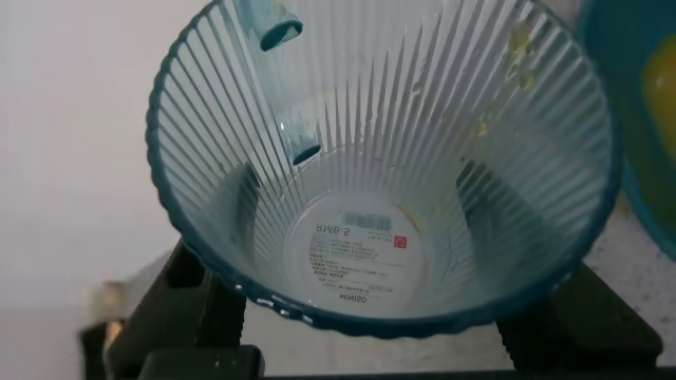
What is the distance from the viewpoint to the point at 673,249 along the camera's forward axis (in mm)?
179

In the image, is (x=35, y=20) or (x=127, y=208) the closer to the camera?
(x=35, y=20)

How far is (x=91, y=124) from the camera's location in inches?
14.60

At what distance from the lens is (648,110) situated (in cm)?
21.8

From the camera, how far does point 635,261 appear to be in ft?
0.736

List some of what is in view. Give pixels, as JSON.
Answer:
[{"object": "cup", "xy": [380, 169]}]

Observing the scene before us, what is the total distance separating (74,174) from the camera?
1.271ft

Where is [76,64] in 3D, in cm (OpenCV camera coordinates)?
(-26.4, -12.9, 35.0)

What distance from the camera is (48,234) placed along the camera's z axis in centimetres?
41.0

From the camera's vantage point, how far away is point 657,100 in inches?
8.50

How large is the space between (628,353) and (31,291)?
0.592 metres

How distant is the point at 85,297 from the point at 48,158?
0.196 meters

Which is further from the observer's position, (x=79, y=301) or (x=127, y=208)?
(x=79, y=301)

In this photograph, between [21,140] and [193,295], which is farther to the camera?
[21,140]

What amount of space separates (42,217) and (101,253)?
0.077 meters

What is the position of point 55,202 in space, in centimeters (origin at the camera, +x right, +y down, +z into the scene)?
(-32.3, 1.6, 39.5)

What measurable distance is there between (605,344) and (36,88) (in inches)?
18.86

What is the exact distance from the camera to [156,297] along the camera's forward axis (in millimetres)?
78
